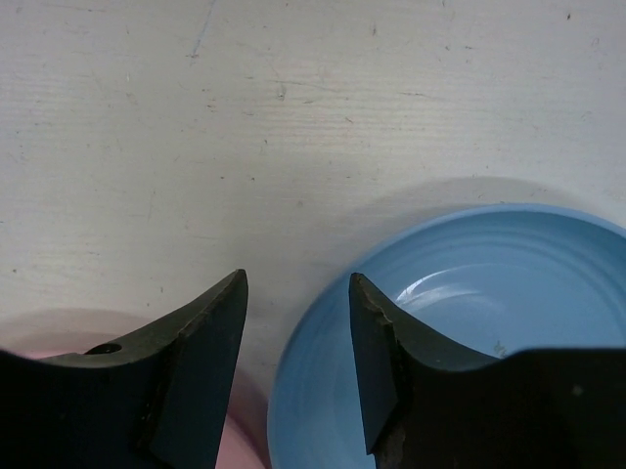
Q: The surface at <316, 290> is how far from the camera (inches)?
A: 7.2 in
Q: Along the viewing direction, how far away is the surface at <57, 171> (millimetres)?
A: 171 mm
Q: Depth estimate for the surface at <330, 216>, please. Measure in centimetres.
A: 17.5 cm
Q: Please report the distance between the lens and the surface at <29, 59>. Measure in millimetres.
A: 161 mm
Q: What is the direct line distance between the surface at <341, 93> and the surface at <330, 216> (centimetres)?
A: 5.4 cm
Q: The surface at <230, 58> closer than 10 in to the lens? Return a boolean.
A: True
